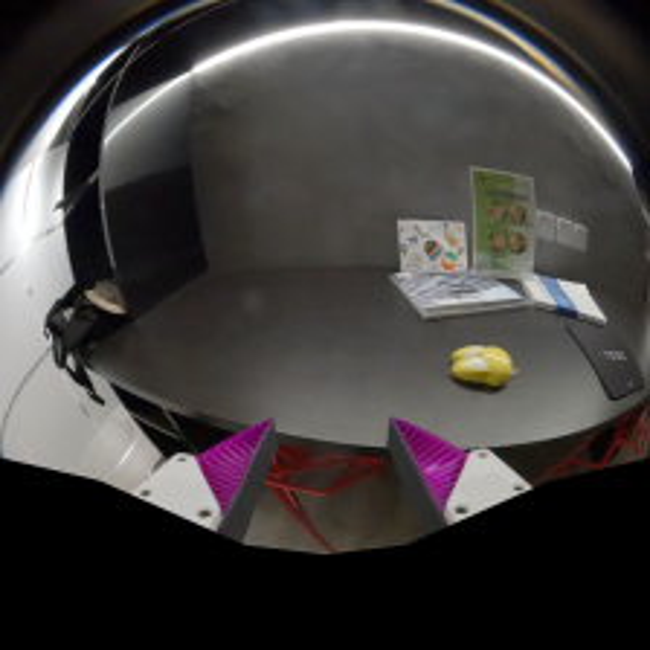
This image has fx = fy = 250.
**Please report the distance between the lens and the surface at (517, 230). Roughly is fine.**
521 mm

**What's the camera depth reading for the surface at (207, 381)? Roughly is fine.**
353 mm

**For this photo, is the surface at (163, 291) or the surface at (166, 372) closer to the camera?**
The surface at (166, 372)

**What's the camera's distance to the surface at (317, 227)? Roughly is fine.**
748 mm

